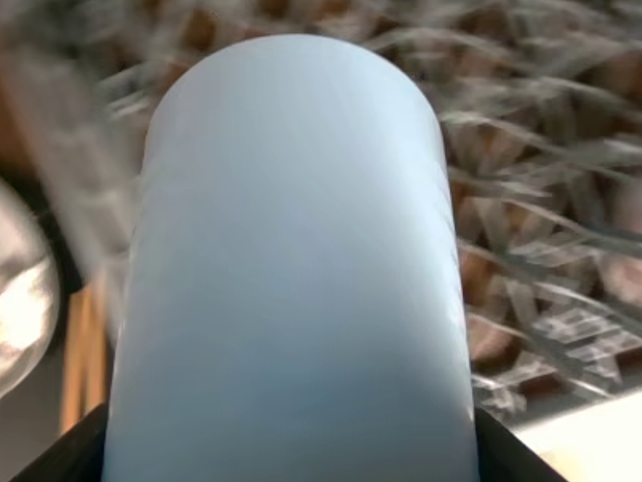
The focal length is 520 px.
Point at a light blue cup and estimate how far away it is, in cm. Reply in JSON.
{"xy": [290, 428], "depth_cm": 6.7}
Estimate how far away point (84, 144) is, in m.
0.289
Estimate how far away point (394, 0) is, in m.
0.322
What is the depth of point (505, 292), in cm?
33.7
